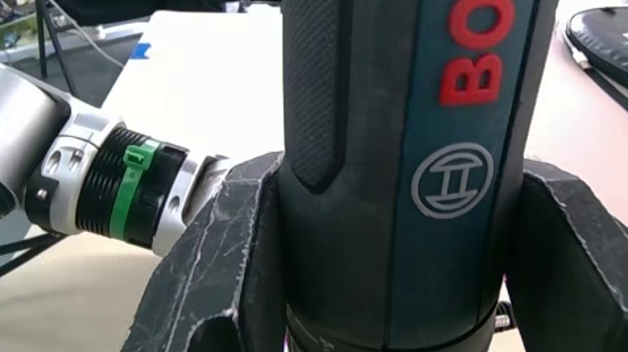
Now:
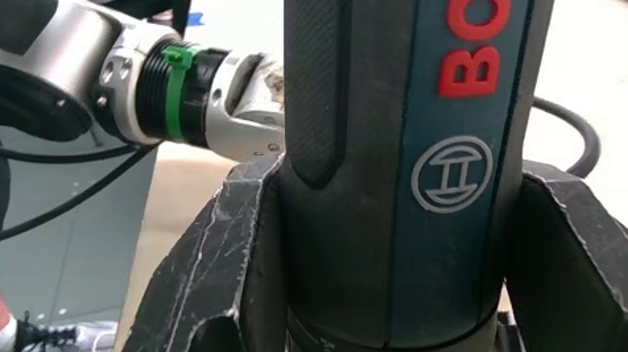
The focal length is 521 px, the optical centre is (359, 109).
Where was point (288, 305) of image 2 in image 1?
on the gripper
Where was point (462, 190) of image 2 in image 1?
on the gripper
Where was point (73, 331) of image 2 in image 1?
hidden
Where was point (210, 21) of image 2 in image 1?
[155, 55]
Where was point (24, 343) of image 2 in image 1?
out of view
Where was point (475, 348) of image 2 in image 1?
on the gripper
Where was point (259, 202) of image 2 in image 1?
on the gripper
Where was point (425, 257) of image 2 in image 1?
on the gripper
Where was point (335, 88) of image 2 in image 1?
on the gripper
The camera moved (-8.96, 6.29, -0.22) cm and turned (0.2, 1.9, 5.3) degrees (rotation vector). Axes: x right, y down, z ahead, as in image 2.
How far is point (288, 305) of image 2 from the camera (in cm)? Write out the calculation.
Match in image 1: it moves with the camera, so can't triangulate
Depth ≈ 8.4 cm
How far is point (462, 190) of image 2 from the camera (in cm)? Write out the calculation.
Match in image 1: it moves with the camera, so can't triangulate
Depth ≈ 6.8 cm
